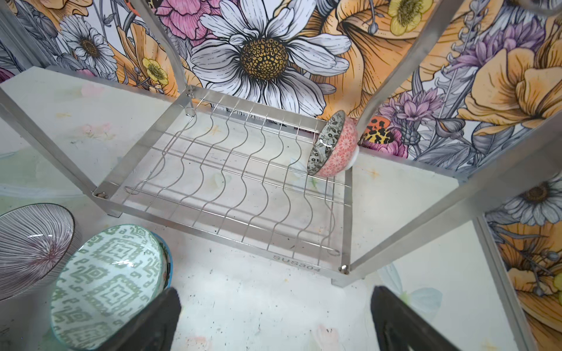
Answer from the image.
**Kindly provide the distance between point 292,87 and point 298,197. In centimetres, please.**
It's about 23.6 cm.

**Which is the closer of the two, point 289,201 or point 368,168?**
The closer one is point 289,201.

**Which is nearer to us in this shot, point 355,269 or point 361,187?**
Point 355,269.

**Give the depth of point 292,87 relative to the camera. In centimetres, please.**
Around 44.1 cm.

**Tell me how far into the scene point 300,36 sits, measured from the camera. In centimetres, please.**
I'd say 36.4 cm.

